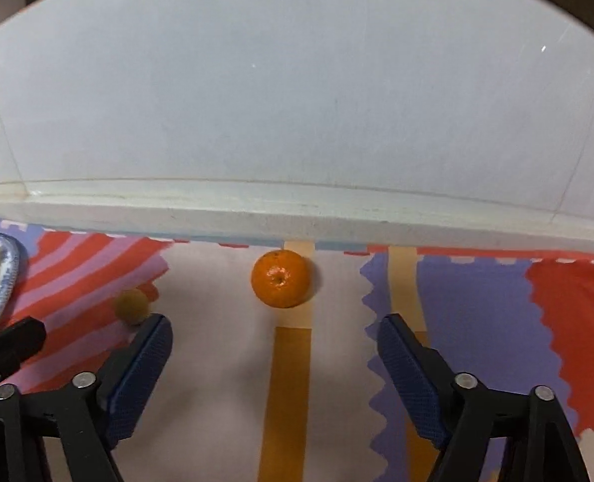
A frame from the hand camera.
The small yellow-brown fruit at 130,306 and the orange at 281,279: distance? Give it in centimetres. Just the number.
11.1

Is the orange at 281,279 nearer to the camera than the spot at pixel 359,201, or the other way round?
orange at 281,279

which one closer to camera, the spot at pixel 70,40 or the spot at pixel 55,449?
spot at pixel 55,449

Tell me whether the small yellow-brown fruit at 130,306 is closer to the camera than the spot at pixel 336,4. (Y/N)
N

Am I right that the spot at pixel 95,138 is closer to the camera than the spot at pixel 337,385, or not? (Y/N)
N

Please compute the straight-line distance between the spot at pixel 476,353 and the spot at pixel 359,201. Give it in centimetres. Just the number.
15.4

